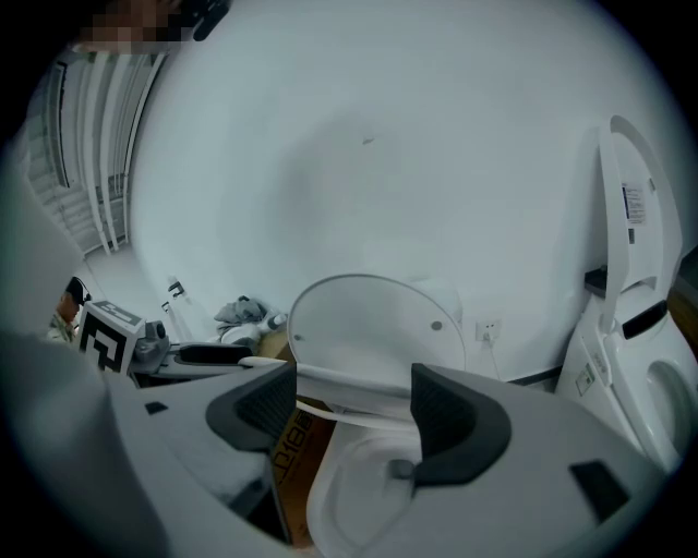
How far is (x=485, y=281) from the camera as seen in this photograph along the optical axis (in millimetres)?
372

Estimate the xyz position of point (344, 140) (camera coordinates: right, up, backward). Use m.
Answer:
(-0.017, 0.343, -0.323)

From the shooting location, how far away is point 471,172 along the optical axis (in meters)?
0.276

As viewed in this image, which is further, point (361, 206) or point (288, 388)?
point (361, 206)

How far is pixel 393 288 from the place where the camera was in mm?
222

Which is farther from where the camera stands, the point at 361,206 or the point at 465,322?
the point at 465,322

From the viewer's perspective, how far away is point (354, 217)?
1.334ft

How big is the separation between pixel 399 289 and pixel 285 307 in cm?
56.4

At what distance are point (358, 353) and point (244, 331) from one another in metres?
0.444

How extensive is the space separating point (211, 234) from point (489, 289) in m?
1.088

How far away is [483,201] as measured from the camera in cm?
29.4

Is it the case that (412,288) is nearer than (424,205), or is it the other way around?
(412,288)

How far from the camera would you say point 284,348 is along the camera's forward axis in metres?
0.448

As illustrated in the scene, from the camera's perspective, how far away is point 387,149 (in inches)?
12.19

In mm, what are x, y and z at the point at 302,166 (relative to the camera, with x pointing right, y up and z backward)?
(-130, 313, -379)

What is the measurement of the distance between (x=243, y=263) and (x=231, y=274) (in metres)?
0.140

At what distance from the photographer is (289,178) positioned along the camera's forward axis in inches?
15.92
